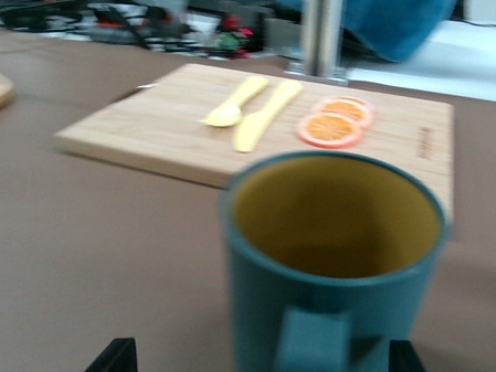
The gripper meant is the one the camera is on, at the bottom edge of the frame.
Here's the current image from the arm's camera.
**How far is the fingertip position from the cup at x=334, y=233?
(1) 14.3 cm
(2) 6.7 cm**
(2)

